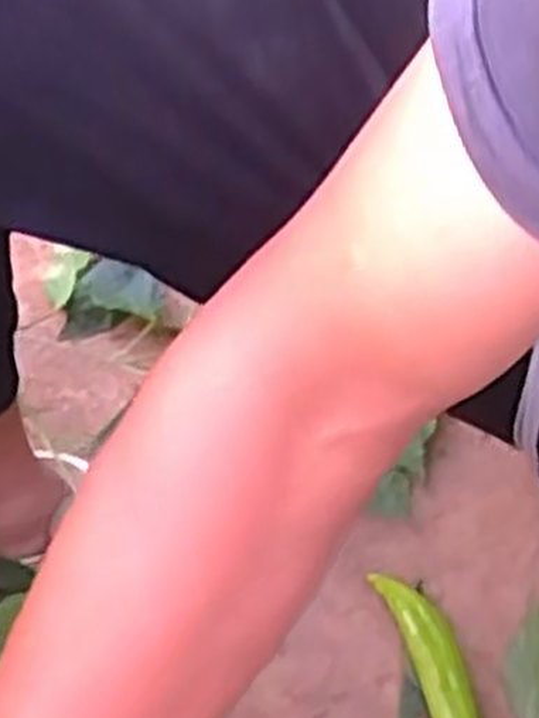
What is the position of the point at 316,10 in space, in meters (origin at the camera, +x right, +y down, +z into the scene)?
(0.018, -0.131, 0.423)

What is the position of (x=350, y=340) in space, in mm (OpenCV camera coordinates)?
(24, -6, 336)

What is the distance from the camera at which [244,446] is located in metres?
0.36

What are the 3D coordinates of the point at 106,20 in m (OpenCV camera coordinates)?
(-0.056, -0.117, 0.394)

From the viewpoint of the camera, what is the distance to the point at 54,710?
0.36 metres

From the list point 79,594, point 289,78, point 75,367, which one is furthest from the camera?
point 75,367

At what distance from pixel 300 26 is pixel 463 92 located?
0.510 ft

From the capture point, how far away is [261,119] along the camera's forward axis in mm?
427

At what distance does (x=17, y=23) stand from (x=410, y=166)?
155 millimetres

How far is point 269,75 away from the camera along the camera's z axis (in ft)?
1.38

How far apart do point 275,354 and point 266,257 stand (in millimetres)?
42

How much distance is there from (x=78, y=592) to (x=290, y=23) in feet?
0.72

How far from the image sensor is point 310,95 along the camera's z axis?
1.412 ft

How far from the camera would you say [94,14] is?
0.39 metres

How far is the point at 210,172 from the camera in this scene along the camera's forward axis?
431 mm

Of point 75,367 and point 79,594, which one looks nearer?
point 79,594

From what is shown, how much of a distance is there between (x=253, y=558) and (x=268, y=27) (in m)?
0.19

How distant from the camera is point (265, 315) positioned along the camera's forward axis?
0.35 metres

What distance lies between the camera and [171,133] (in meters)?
0.42

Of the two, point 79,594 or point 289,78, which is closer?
point 79,594

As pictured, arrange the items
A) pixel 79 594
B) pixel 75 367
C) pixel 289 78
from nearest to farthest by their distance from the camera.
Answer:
pixel 79 594, pixel 289 78, pixel 75 367

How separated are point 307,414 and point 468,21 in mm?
135
